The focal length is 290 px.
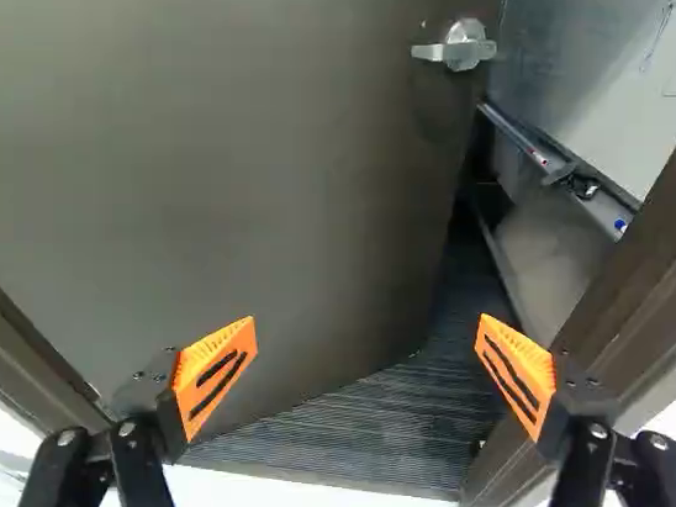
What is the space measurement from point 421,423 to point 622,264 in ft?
2.92

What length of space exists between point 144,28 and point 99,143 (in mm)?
167

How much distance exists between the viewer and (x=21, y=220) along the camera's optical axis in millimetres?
450

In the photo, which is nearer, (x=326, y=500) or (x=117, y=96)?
(x=117, y=96)

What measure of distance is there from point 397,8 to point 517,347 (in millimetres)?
565

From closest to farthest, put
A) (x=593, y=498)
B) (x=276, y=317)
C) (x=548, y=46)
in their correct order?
(x=593, y=498), (x=276, y=317), (x=548, y=46)

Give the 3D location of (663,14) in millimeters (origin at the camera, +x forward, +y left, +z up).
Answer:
(581, -738, 547)

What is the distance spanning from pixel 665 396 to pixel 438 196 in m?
0.57

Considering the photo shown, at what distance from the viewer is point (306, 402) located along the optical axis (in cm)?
103.8

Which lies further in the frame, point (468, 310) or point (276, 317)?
point (468, 310)

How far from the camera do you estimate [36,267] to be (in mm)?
493

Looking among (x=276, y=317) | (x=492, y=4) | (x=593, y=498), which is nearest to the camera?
(x=593, y=498)

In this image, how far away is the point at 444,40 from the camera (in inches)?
20.98

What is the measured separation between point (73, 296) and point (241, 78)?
0.48 meters

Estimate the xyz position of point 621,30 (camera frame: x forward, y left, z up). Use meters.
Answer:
(0.709, -0.757, 0.600)

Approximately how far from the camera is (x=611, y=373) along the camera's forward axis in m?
0.30

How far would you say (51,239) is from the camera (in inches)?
19.02

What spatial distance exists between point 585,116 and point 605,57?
16.0cm

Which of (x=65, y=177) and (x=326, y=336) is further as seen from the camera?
(x=326, y=336)

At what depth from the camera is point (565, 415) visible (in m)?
0.10

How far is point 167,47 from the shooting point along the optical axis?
0.41 metres

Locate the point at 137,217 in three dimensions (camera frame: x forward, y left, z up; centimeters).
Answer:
(51.2, 33.2, 5.9)

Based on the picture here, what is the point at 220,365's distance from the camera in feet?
0.50
